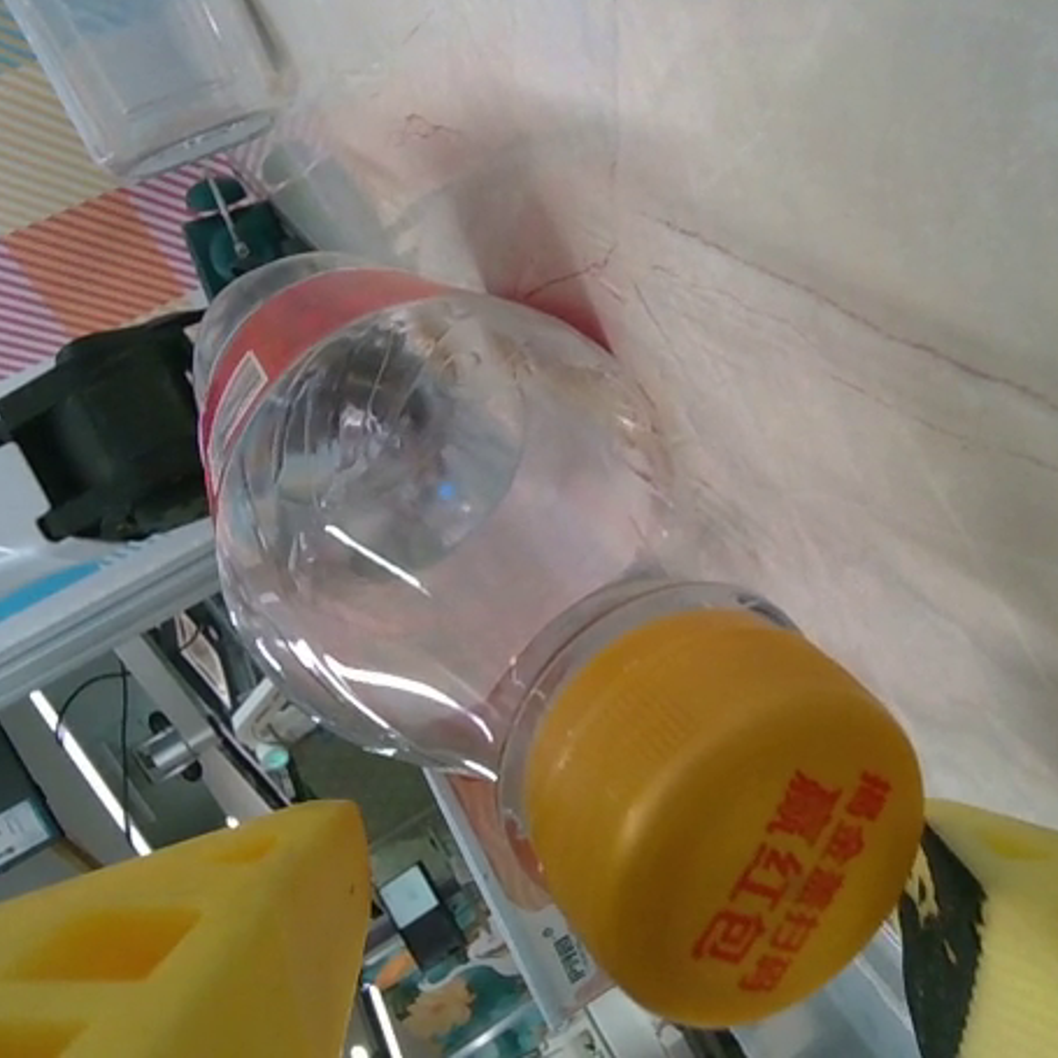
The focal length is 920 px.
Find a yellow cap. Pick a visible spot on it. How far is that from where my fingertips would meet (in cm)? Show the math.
Where the fingertips would meet: pixel (626, 847), depth ≈ 9.3 cm
Yellow cap: pixel (724, 791), depth ≈ 6.3 cm
Forward = object depth − fingertip depth = 6.3 − 9.3 = -3.0 cm
Right of the fingertips ≈ 0.6 cm
Down from the fingertips ≈ -1.5 cm
Total distance = √(forward² + right² + down²) = √((-3.0)² + 0.6² + (-1.5)²) = 3.4 cm
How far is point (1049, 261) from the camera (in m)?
0.061
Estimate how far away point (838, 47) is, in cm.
6.8
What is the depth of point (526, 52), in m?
0.118
